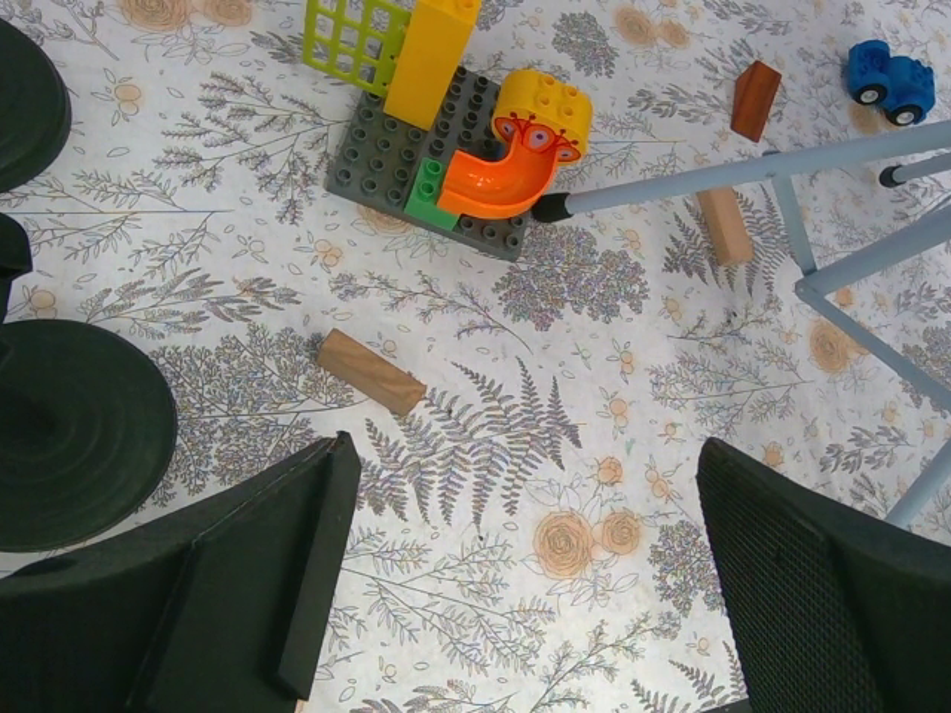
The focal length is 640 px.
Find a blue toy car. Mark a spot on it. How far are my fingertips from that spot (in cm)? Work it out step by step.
Where the fingertips would meet: at (522, 443), depth ≈ 14.9 cm
Blue toy car: at (889, 80), depth ≈ 61.5 cm
Forward = object depth − fingertip depth = 61.5 − 14.9 = 46.6 cm
Right of the fingertips ≈ 34.9 cm
Down from the fingertips ≈ -29.3 cm
Distance = √(forward² + right² + down²) = √(46.6² + 34.9² + (-29.3)²) = 65.2 cm
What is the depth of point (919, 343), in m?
0.570
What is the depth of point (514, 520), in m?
0.383
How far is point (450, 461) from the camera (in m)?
0.378
